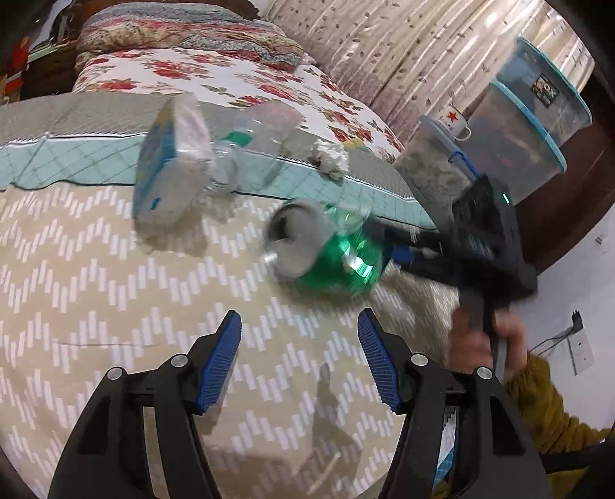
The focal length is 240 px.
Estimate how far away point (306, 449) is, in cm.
11.3
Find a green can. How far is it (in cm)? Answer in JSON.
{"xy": [317, 247], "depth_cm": 16.1}
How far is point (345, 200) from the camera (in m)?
0.312
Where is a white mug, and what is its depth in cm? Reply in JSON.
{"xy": [451, 118], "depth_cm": 50.0}
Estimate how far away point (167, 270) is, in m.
0.134
